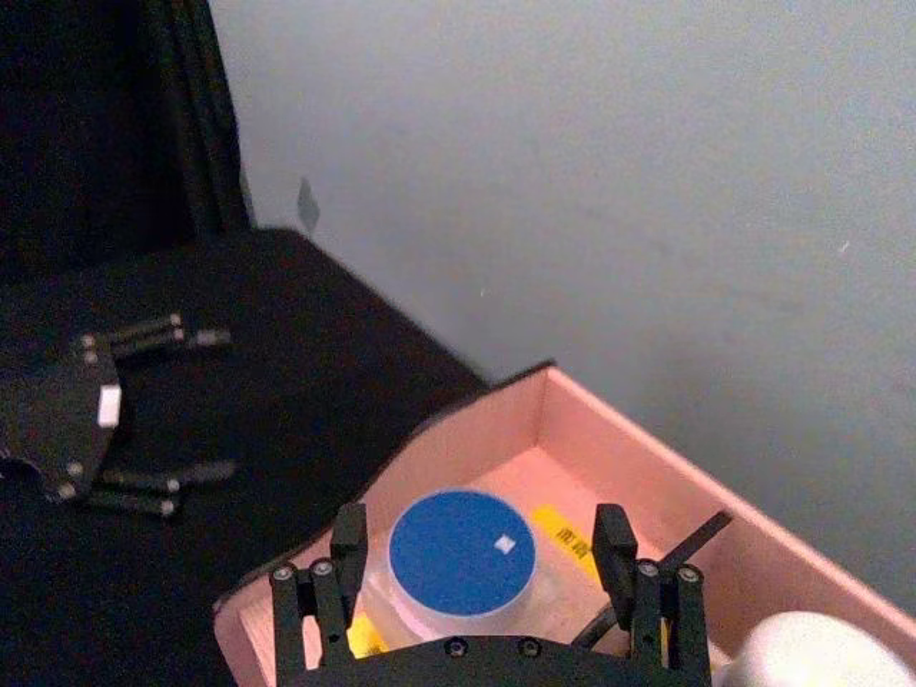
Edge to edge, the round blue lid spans 2.1 inches.
